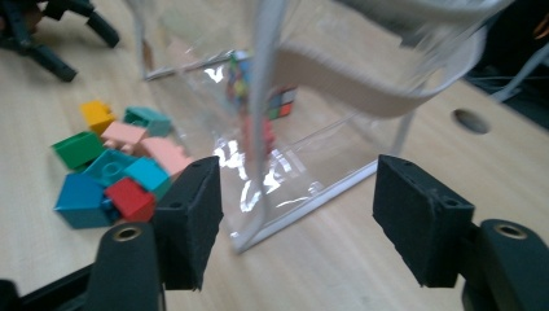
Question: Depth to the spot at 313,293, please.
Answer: 21.3 cm

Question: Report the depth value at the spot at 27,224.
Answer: 21.5 cm

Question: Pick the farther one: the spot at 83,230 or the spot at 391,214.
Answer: the spot at 83,230

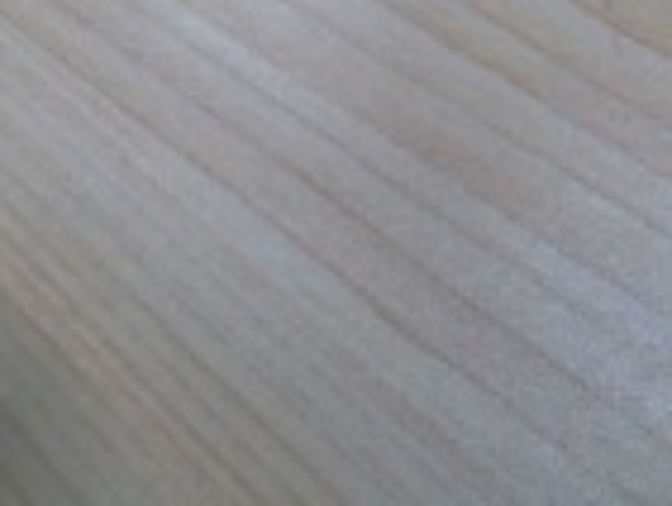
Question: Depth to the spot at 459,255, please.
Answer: 10.7 cm

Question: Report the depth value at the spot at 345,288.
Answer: 10.6 cm

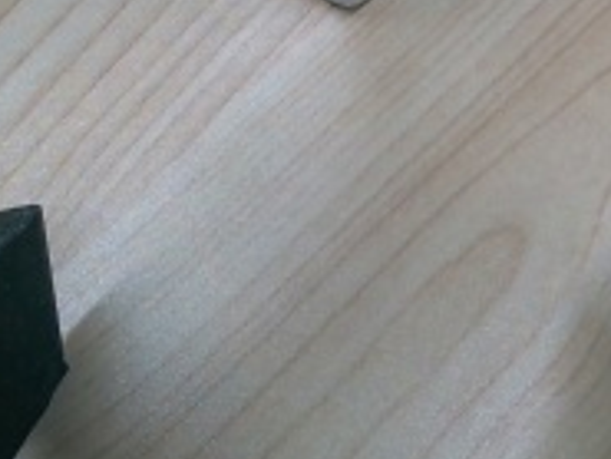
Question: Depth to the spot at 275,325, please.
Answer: 10.1 cm

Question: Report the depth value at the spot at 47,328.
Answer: 8.5 cm

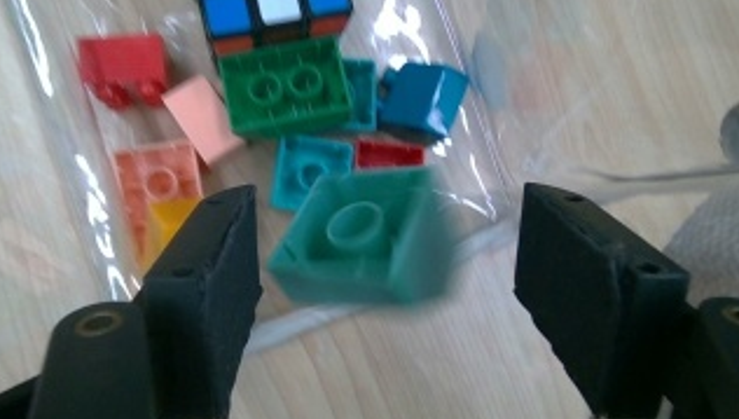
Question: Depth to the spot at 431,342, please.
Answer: 24.9 cm

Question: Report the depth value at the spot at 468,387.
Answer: 25.3 cm

